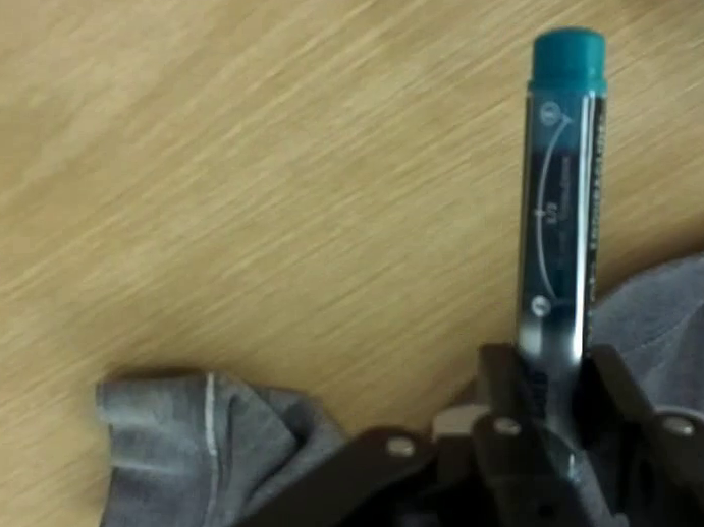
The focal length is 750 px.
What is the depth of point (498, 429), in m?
0.127
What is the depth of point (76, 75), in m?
0.238
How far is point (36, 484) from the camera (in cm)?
30.9
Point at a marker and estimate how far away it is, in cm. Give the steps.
Pixel: (562, 199)
Opposite edges: (547, 426), (570, 28)
Size in the image = sqrt((570 - 547)^2 + (426 - 28)^2) = 399 px
Real size ≈ 7.8 cm
Depth = focal length * real size / size in the image = 750 * 7.8 / 399 = 14.7 cm
